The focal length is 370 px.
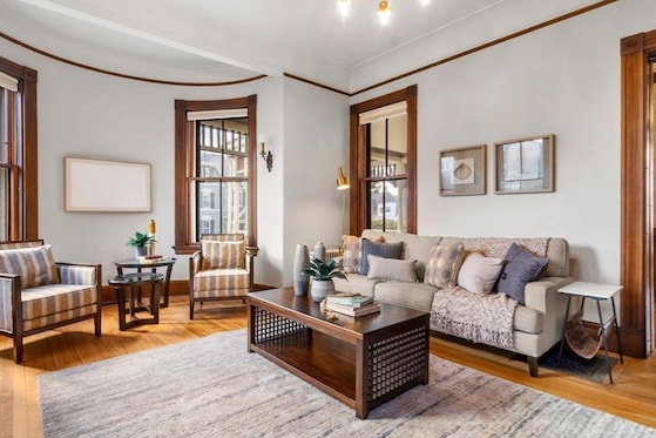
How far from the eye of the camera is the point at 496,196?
3787 millimetres

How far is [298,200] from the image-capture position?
4.80m

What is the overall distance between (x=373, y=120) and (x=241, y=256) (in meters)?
2.55

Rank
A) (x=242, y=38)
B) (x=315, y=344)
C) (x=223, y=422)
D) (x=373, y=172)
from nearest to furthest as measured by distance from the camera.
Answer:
(x=223, y=422), (x=315, y=344), (x=242, y=38), (x=373, y=172)

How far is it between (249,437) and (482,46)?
4.04m

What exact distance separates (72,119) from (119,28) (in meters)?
1.53

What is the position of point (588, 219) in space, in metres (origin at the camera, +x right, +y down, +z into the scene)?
(2.20, 0.00, 3.21)

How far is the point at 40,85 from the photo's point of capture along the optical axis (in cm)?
400

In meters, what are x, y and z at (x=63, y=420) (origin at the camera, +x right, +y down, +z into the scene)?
(-1.44, 1.10, 1.98)

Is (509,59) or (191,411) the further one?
(509,59)

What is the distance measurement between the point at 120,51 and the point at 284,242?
3.14m

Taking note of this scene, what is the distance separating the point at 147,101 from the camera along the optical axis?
4858 millimetres

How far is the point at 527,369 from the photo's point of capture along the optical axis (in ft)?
9.00

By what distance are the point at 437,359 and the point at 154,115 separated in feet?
14.8

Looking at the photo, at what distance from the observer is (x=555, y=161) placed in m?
3.38

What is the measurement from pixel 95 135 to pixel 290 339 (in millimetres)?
3562

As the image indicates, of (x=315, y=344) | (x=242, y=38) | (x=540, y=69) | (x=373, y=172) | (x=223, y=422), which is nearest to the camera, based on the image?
(x=223, y=422)

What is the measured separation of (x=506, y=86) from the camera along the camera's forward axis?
371cm

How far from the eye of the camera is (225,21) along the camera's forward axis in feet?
13.1

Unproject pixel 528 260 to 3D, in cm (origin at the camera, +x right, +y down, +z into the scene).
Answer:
(153, 31, 290)

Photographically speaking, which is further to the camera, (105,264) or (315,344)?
(105,264)

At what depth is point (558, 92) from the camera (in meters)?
3.37

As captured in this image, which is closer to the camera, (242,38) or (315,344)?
(315,344)
